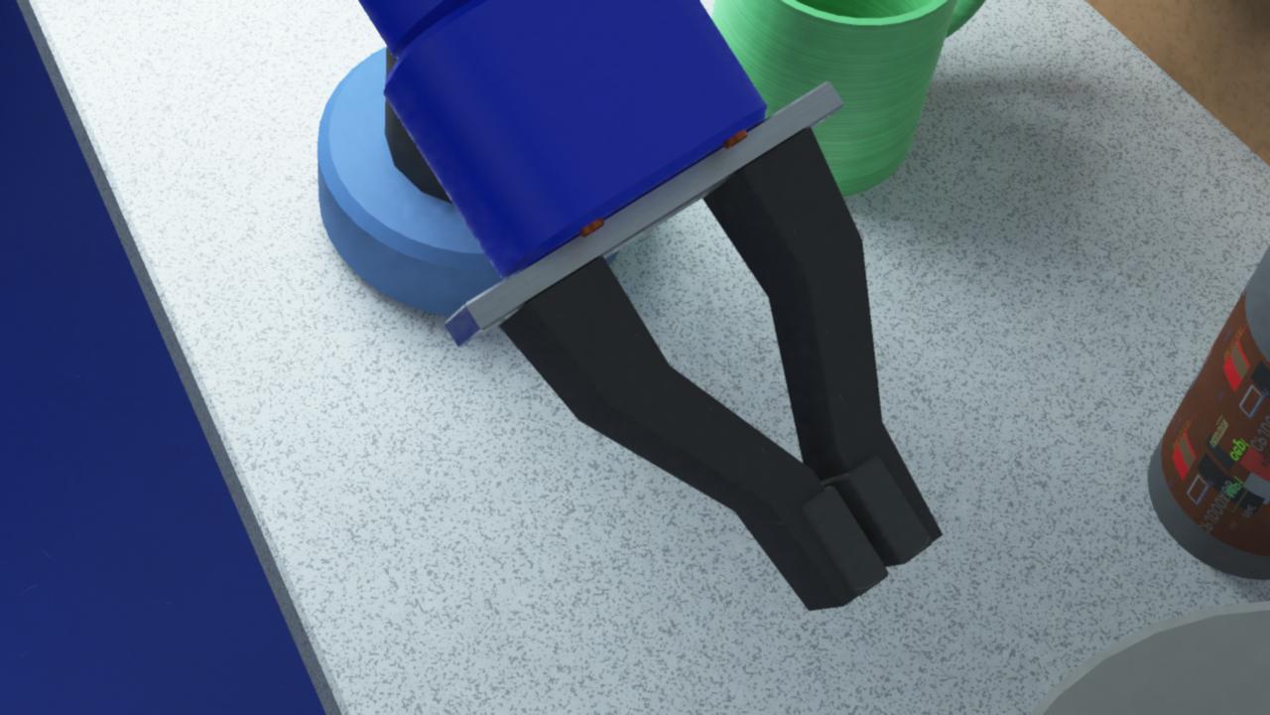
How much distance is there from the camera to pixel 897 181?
0.784m

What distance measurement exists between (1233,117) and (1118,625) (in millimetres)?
233

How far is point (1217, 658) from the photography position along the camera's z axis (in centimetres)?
64.2

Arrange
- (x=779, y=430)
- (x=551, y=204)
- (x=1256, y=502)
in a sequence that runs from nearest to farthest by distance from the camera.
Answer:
(x=551, y=204)
(x=1256, y=502)
(x=779, y=430)

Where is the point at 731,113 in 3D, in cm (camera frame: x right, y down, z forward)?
(1.8, -4.6, 39.6)

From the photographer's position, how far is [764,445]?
40.0 cm

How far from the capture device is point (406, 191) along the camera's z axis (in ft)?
2.330

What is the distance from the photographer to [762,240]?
16.32 inches

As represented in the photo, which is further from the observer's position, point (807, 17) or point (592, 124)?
point (807, 17)

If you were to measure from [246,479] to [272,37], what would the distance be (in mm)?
196

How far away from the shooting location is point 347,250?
722 millimetres

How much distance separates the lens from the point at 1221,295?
76.9 cm

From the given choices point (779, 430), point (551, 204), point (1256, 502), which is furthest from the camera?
point (779, 430)

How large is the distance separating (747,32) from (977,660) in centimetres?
22.7

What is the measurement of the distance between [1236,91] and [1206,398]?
186mm

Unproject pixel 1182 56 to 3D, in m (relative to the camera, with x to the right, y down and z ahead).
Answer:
(0.213, -0.117, 0.820)

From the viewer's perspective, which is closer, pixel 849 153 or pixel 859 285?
pixel 859 285

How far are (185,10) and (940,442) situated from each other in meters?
0.326

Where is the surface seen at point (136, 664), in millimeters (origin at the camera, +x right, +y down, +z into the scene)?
(-358, 220, 1513)

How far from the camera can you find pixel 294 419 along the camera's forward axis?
0.694m

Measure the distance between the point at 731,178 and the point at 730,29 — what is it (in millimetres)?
336

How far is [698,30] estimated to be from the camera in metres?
0.398
